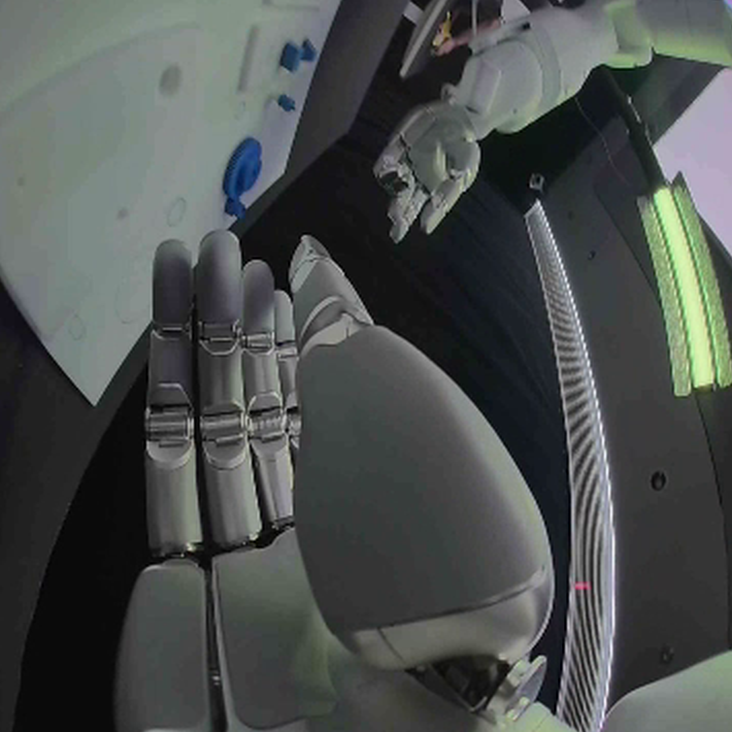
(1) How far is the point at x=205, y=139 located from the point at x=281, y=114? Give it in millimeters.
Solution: about 150 mm
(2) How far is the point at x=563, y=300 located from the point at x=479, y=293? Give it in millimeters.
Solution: about 1282 mm
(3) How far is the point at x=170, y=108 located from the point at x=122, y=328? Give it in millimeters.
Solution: about 164 mm
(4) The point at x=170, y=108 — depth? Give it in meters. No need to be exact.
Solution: about 0.13 m
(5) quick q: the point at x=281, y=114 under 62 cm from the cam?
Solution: yes
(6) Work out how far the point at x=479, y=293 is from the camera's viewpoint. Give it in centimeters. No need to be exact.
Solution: about 153 cm
